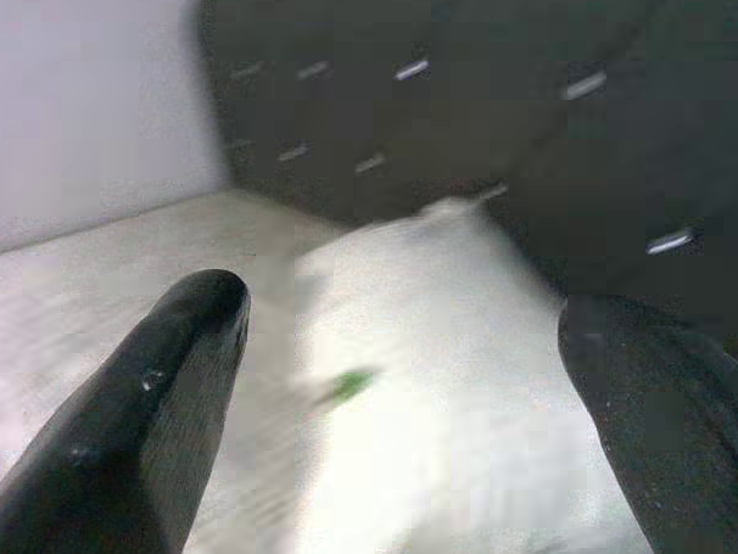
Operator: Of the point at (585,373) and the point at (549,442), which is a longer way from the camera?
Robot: The point at (549,442).
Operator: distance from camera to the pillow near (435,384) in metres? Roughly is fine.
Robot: Approximately 0.43 meters.
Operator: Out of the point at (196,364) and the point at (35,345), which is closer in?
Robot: The point at (196,364).
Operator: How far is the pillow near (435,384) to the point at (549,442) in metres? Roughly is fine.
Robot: Approximately 0.10 meters.
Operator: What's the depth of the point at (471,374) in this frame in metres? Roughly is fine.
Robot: Approximately 0.43 meters.
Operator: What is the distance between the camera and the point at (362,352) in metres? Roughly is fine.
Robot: Approximately 0.49 meters.
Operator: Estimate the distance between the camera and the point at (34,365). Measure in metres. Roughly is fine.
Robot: Approximately 0.81 meters.
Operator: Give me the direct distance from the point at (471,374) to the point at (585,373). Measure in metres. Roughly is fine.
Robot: Approximately 0.35 meters.
